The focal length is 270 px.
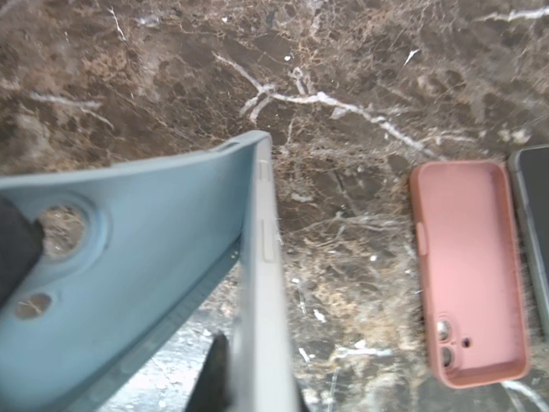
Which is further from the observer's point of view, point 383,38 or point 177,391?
point 383,38

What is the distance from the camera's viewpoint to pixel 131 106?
18.2cm

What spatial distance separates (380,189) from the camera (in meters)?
0.216

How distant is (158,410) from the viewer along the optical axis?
17.8 centimetres

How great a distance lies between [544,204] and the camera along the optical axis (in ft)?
0.767

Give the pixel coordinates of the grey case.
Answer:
[145,222]

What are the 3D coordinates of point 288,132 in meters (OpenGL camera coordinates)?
(0.010, 0.052, -0.204)

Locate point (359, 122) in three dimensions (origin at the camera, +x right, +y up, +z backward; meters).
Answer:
(0.064, 0.061, -0.215)

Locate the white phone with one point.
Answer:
(264, 272)

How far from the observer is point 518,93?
0.803ft

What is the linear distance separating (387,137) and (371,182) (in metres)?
0.036

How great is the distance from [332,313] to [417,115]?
0.517 feet

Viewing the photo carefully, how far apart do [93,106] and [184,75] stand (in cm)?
6.8

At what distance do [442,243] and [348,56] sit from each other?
0.151m

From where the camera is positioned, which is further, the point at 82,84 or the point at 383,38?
the point at 383,38

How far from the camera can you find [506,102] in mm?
242

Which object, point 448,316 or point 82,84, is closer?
point 82,84

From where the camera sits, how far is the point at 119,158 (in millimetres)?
179

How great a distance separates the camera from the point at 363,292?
21.0 centimetres
